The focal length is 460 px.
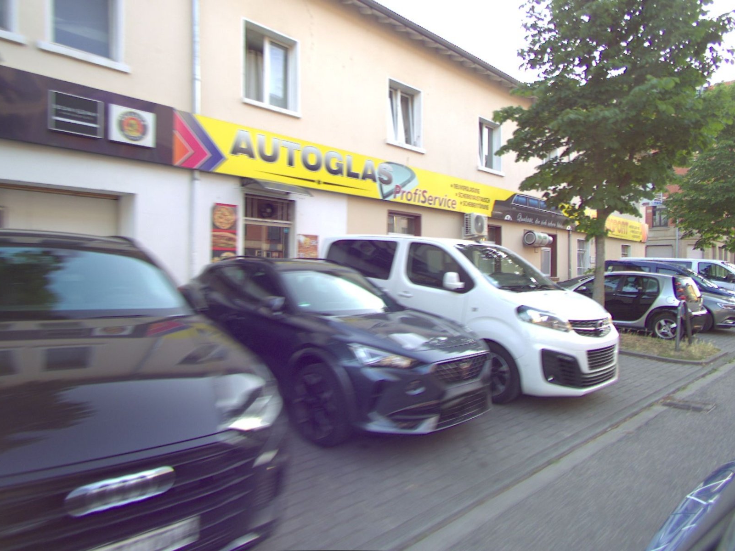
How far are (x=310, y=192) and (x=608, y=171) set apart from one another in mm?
6491

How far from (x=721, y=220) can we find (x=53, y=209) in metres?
23.9

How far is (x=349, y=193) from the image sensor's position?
37.3ft

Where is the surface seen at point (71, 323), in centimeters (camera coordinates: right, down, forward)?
(-158, 25, 233)

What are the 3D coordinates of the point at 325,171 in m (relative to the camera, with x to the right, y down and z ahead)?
(-1.00, -2.33, 10.62)

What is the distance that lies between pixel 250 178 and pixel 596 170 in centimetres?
733

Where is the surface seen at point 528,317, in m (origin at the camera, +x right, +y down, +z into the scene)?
(1.74, 0.44, 5.10)

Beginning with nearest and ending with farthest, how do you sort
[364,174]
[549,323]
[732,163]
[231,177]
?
[549,323], [231,177], [364,174], [732,163]

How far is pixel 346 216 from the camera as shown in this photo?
37.2ft

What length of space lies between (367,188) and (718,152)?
16.6 meters

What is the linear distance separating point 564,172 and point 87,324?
9769mm

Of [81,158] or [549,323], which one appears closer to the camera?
[549,323]

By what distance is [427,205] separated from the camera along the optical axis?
13.5 meters

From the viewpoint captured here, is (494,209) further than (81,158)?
Yes

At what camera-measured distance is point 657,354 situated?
27.7 ft

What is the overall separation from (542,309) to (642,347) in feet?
16.5

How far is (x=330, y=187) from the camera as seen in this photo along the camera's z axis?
423 inches

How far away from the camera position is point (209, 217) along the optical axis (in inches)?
346

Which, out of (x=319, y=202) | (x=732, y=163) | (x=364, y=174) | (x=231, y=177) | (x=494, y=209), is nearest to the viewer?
(x=231, y=177)

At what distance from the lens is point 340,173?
35.9 feet

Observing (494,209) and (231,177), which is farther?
(494,209)

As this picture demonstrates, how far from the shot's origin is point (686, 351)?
8.54 m

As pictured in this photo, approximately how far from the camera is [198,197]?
28.2 feet
